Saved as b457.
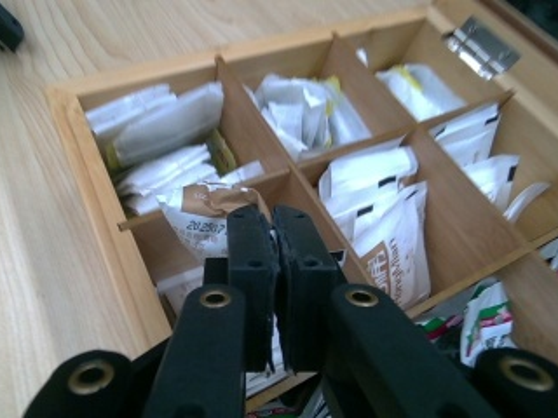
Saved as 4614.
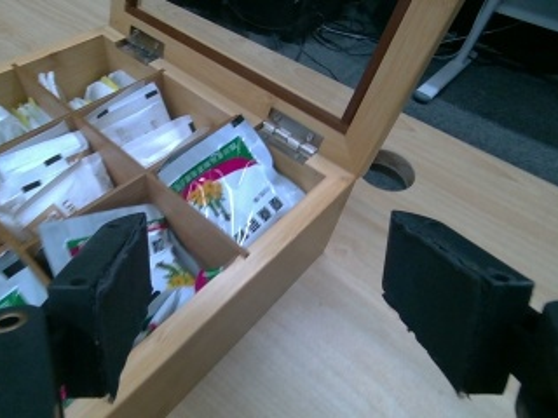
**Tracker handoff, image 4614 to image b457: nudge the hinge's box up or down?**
up

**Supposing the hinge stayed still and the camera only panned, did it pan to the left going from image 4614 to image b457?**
yes

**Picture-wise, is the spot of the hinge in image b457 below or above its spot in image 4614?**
above

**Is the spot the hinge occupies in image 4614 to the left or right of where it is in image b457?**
left

